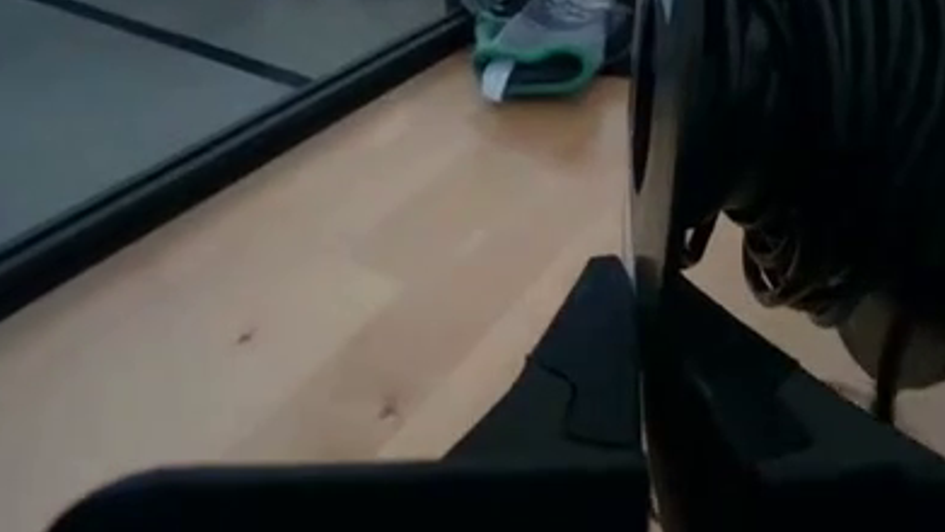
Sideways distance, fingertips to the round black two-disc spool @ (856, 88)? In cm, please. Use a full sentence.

Lining my fingers up with the round black two-disc spool @ (856, 88) takes a sideways move of 2.4 centimetres to the right.

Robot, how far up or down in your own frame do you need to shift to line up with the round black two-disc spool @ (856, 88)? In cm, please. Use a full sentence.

The up/down move of the end effector in its own frame that lines it up with the round black two-disc spool @ (856, 88) is 3.2 centimetres up.

